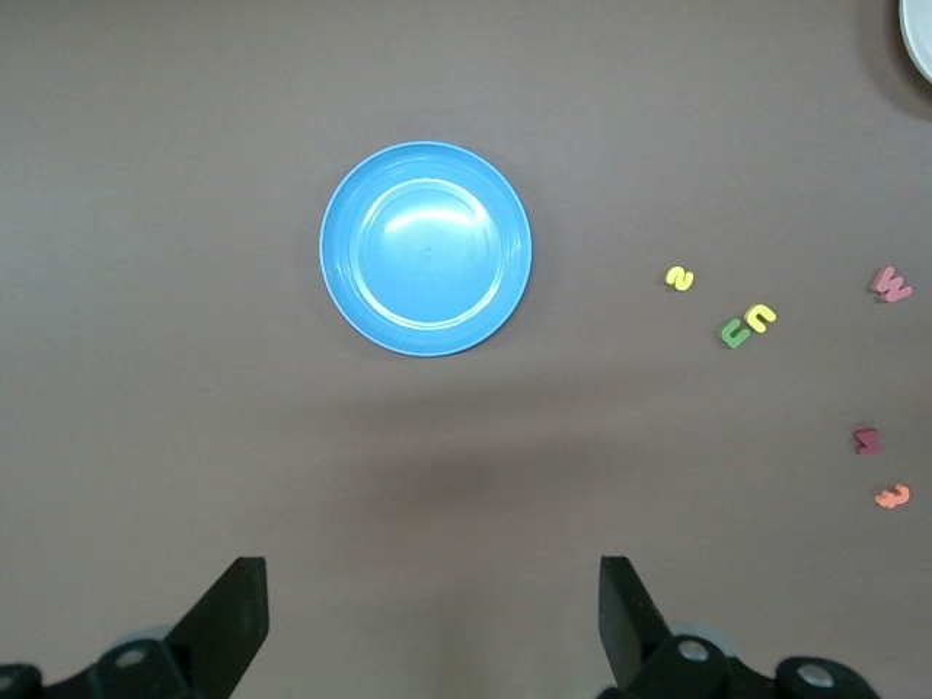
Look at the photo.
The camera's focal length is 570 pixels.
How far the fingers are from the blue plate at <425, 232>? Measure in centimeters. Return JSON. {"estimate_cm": 42.0}
